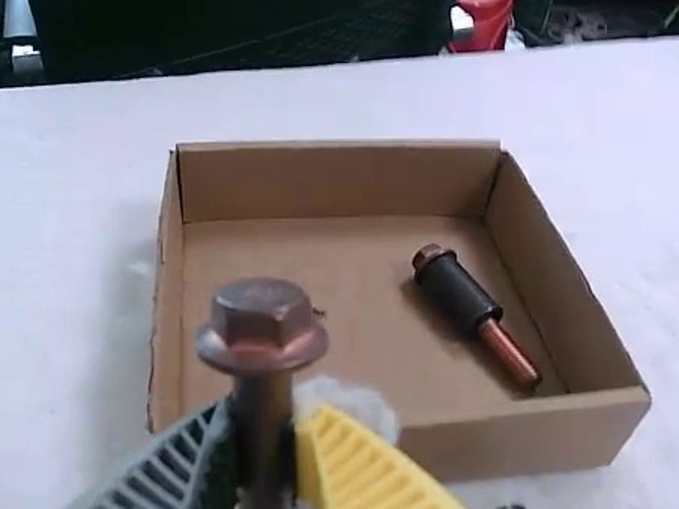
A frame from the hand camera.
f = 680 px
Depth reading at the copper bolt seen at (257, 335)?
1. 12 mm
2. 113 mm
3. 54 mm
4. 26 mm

2.

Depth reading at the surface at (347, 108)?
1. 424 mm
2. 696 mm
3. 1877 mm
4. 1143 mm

1.

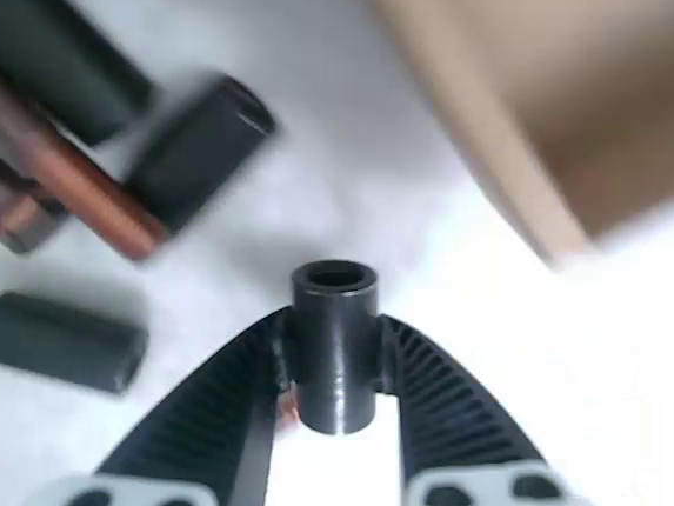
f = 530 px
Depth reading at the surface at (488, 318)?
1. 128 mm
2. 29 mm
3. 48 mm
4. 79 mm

1.

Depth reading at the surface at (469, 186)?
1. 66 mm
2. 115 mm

2.

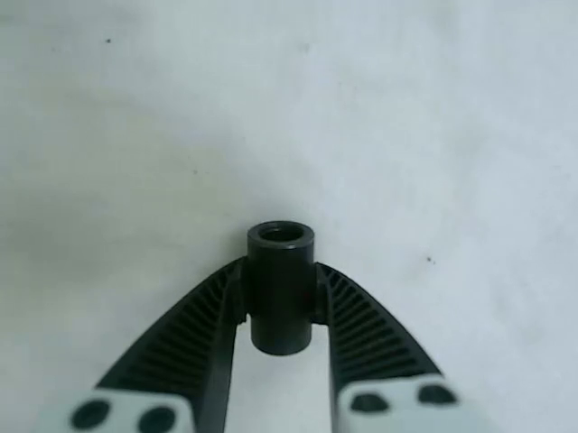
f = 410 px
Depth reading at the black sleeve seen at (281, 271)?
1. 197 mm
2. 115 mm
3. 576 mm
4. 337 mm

2.

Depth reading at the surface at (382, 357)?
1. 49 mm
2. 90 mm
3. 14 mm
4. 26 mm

2.

